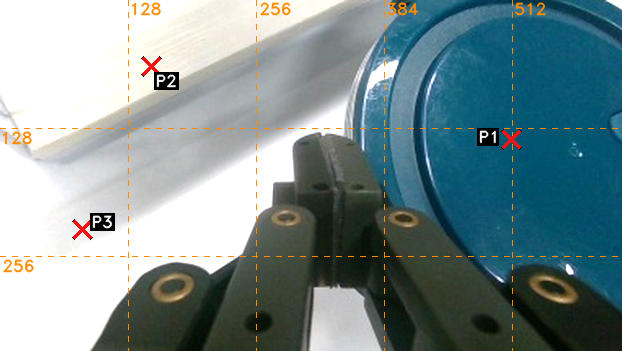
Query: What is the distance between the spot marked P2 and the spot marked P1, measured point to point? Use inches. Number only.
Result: 5.9
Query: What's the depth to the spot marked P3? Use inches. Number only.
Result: 5.7
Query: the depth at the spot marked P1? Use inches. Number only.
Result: 4.9
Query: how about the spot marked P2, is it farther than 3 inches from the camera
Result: Yes.
